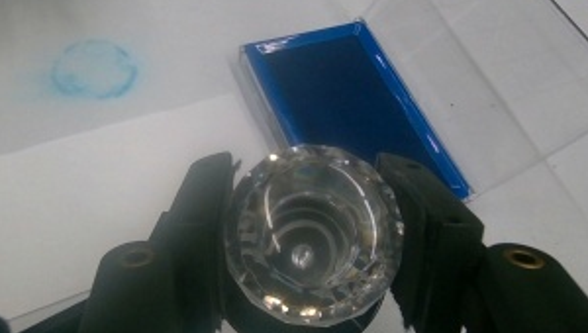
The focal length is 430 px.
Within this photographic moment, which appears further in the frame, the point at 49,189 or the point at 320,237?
the point at 49,189

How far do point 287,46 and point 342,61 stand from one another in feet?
0.12

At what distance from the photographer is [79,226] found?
0.668ft

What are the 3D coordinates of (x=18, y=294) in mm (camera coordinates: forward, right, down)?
(184, -125, 58)

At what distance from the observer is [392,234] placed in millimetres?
83

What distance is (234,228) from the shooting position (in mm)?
82

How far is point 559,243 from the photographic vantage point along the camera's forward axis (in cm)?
25.0

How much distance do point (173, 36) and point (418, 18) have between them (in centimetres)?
17.7

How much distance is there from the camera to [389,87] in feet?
0.86

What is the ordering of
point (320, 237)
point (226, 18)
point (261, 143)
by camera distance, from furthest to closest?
point (226, 18)
point (261, 143)
point (320, 237)

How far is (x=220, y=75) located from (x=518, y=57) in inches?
6.89

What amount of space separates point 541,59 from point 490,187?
7.5 cm

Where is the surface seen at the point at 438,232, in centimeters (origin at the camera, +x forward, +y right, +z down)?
(7.7, 2.5, 1.2)

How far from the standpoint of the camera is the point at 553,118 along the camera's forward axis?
234 mm

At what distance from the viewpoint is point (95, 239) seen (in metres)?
0.20

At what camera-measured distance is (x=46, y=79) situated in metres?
0.24

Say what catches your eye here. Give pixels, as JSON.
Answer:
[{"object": "clear faceted glass", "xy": [310, 236]}]

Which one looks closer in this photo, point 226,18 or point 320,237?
point 320,237
